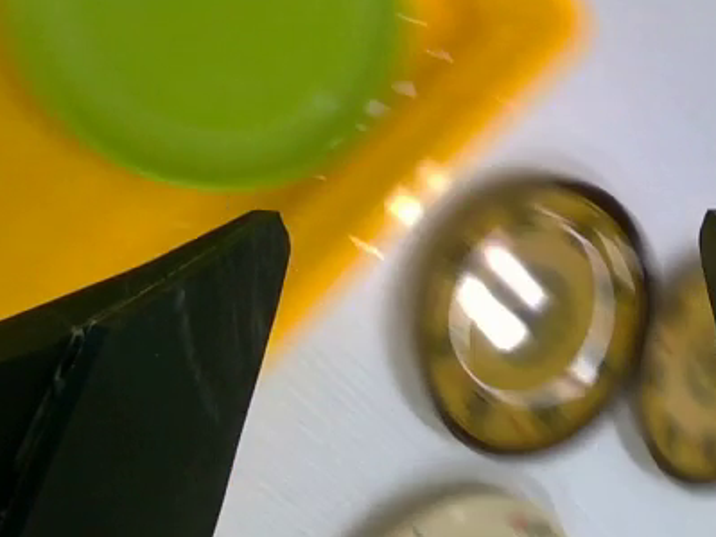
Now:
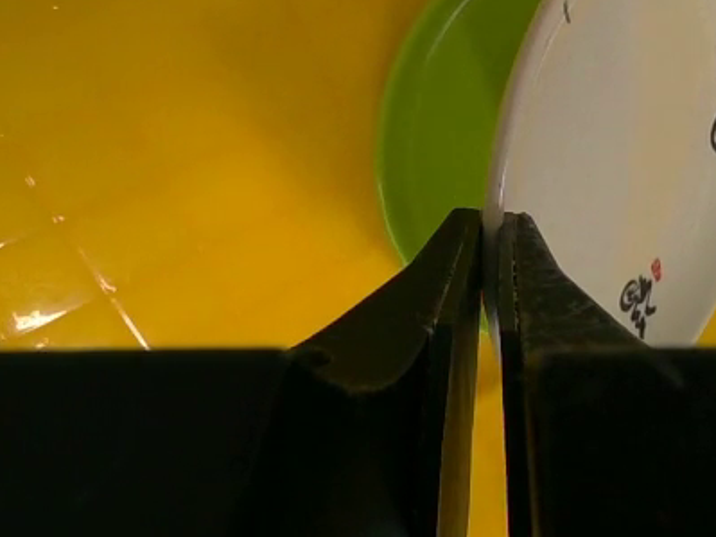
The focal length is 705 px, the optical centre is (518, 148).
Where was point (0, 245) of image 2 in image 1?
out of view
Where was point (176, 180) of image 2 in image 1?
out of view
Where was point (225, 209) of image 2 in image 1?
out of view
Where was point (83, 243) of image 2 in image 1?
out of view
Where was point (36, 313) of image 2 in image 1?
out of view
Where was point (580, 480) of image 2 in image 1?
on the gripper
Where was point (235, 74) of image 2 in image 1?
out of view
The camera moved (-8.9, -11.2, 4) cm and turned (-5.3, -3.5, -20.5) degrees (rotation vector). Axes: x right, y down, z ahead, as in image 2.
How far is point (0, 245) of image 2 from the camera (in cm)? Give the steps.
In image 1: out of view, so can't triangulate
Depth ≈ 18.6 cm
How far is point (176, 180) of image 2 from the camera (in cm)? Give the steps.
In image 1: out of view, so can't triangulate
Depth ≈ 20.0 cm
